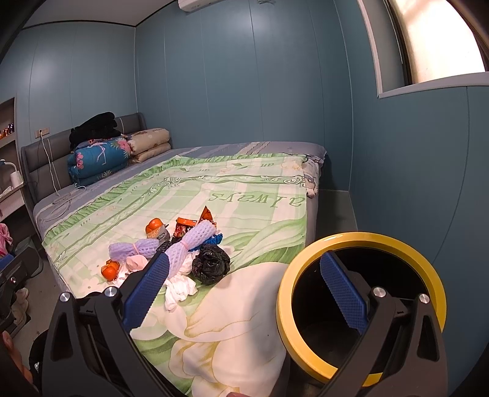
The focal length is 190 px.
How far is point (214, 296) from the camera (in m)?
0.294
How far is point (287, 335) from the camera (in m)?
0.160
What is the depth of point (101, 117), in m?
1.302
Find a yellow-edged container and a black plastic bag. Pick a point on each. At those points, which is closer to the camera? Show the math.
Yellow-edged container: pixel (320, 320), depth ≈ 26.6 cm
Black plastic bag: pixel (211, 264), depth ≈ 31.4 cm
Depths: 26.6 < 31.4
Closer to the camera: yellow-edged container
